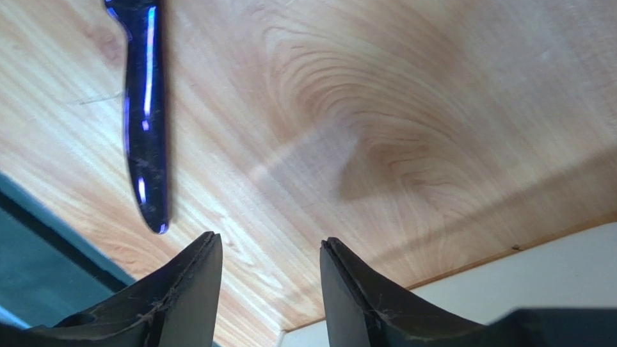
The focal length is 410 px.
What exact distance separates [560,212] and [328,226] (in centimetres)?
8.2

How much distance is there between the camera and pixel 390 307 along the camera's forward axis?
8.1 centimetres

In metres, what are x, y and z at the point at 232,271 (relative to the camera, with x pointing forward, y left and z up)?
(0.208, 0.040, -0.051)

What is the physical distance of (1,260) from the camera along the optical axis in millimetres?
250

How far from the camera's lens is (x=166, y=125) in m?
0.162

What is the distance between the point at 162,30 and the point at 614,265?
16.4 cm

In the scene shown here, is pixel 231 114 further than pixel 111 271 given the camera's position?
No

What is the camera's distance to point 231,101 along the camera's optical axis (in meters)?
0.150

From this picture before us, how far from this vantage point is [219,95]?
14.9 centimetres

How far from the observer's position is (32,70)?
16.1 centimetres

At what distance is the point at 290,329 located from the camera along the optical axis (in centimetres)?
22.7

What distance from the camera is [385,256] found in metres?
0.177

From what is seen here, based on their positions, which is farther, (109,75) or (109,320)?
(109,75)

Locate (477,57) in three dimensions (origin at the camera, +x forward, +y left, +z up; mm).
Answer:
(123, -47, 33)

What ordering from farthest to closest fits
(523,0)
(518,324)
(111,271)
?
(111,271)
(523,0)
(518,324)

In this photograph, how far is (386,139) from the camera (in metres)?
0.145

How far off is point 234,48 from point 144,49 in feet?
0.106

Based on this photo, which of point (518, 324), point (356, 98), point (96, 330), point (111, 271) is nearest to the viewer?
point (518, 324)

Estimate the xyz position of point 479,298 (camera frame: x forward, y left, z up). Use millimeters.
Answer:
(160, -64, -48)

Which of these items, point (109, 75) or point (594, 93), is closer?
point (594, 93)

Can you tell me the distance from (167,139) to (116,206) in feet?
0.194

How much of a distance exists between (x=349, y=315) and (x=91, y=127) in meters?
0.140

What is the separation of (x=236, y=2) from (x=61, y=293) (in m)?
0.239
